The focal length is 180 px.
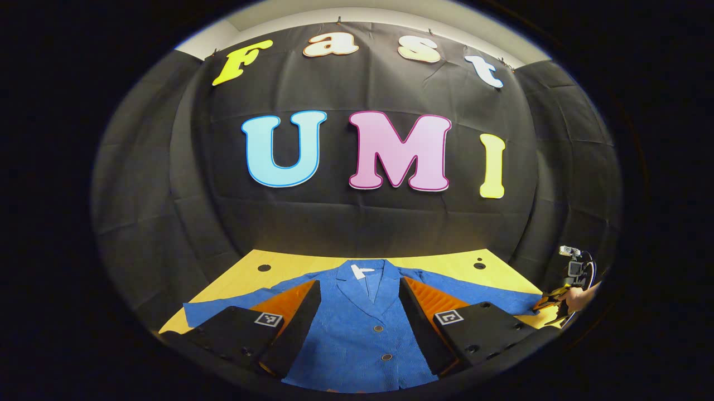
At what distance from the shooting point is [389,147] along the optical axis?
59.6cm

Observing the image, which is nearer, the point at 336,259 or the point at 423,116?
the point at 423,116

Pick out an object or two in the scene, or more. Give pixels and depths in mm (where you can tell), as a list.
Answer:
- blue jacket (362, 328)
- yellow table (440, 264): 634 mm

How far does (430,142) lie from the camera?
1.934ft

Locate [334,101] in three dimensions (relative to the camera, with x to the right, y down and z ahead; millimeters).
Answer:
(-79, -422, 545)

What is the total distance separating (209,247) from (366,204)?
838 mm

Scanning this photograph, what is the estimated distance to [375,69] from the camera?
1.661 feet

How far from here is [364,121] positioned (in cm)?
56.6

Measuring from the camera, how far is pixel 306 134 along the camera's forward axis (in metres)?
0.574

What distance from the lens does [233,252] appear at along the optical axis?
2.497ft

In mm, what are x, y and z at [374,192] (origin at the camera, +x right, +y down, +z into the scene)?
(64, -45, 657)

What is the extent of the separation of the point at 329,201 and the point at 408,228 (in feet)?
1.118

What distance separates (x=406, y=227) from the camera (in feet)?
2.314

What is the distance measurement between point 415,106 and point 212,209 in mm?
1025

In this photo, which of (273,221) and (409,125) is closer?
(409,125)

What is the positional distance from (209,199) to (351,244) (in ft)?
2.327

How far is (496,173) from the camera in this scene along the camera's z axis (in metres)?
0.613
